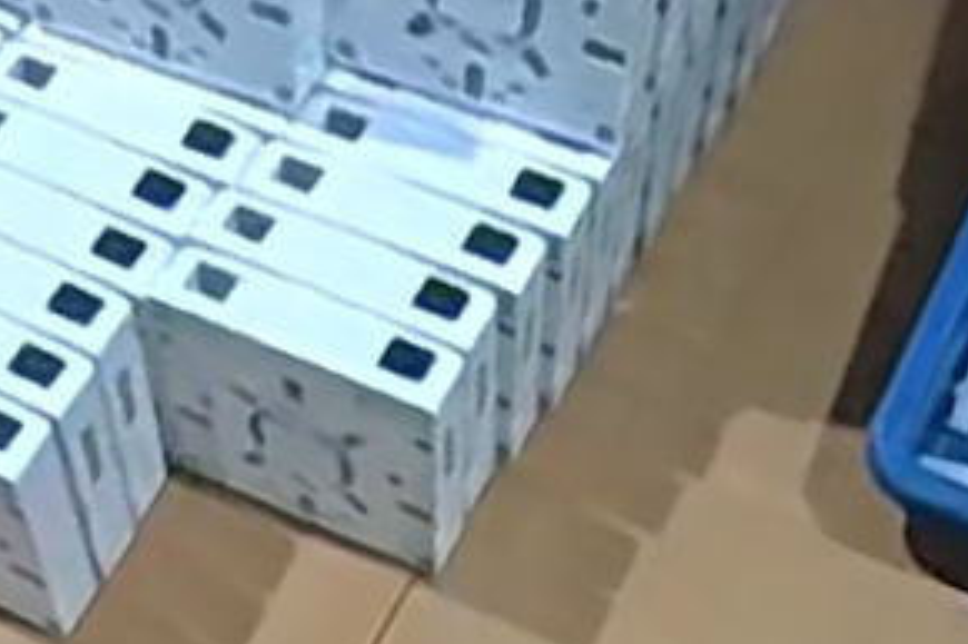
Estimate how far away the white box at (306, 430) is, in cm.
55.7
